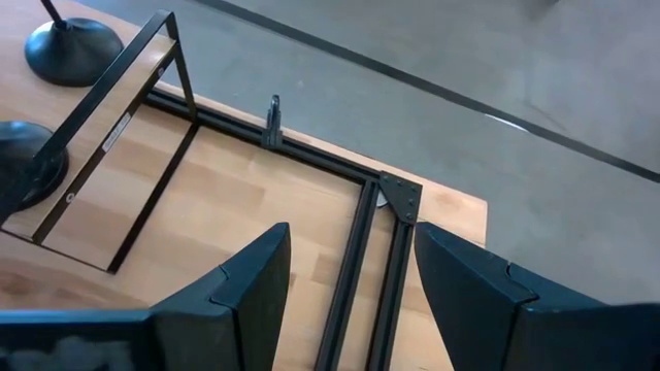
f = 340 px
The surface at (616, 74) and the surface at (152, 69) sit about 286 cm from each other.
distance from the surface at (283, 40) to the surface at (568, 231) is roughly 168 cm
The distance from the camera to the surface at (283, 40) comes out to 169 cm.
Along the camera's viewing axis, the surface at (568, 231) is 159 cm out.
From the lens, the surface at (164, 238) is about 37 cm away.
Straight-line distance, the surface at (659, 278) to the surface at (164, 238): 218 cm.
